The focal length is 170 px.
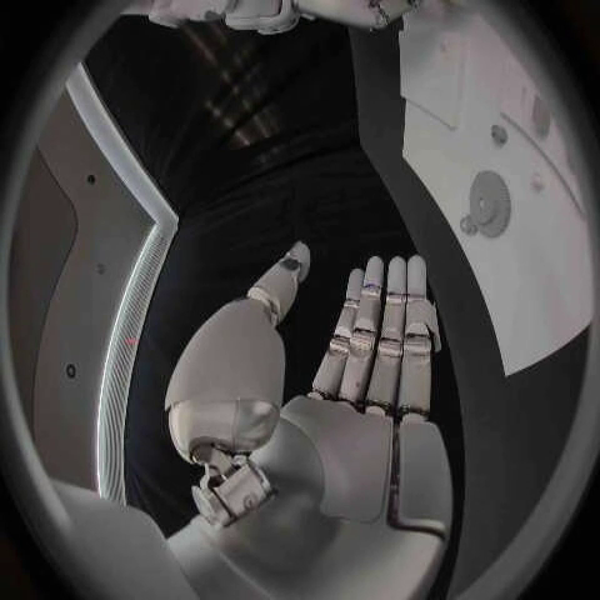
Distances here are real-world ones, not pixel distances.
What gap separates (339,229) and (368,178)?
1.500ft

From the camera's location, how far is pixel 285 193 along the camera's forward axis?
1.194 m

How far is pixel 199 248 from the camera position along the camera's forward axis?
126.3cm

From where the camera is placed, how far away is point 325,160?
4.070 feet

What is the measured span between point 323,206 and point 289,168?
0.603m

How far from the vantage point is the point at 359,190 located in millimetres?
1004

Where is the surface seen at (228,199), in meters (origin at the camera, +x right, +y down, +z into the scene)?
(-0.706, -0.779, 1.433)

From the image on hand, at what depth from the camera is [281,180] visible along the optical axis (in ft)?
4.219

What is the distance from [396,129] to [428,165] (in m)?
0.147

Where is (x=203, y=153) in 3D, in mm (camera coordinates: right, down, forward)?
(-904, -1084, 1180)

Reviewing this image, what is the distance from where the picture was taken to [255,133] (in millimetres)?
1148

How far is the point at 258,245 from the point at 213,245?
17.76 inches

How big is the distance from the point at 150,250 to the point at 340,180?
5.778 feet

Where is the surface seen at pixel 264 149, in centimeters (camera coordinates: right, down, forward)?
(-34.0, -109.1, 128.2)

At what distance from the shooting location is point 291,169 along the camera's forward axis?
1.316 metres

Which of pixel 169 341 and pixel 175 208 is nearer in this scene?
pixel 169 341

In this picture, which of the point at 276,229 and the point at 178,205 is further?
the point at 178,205

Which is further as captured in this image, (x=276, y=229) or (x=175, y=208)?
(x=175, y=208)

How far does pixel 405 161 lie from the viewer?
301mm

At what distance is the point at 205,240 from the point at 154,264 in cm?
62.9

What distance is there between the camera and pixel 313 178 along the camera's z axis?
118.2 centimetres
